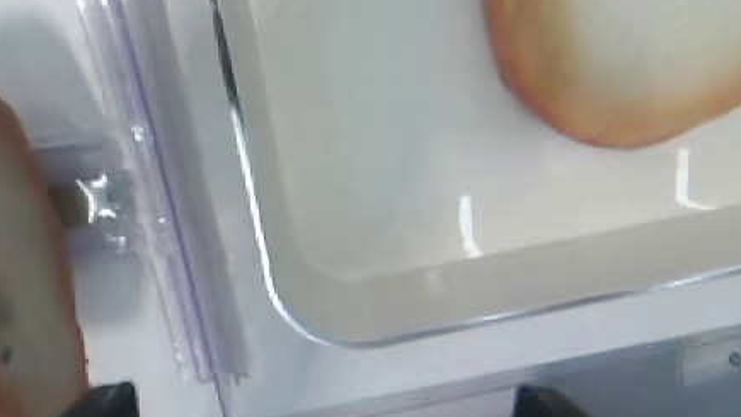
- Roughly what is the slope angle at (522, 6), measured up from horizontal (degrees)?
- 2°
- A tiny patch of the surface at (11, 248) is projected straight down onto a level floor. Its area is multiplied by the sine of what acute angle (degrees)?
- 2°
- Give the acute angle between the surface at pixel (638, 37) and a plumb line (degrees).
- 72°
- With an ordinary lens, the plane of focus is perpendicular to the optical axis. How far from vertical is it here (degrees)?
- 65°
